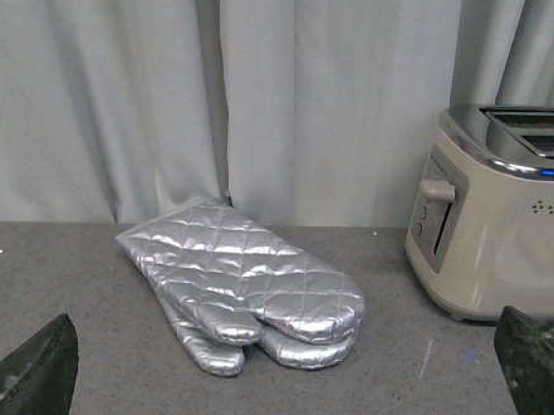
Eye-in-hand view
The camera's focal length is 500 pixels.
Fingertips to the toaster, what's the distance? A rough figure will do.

0.42 m

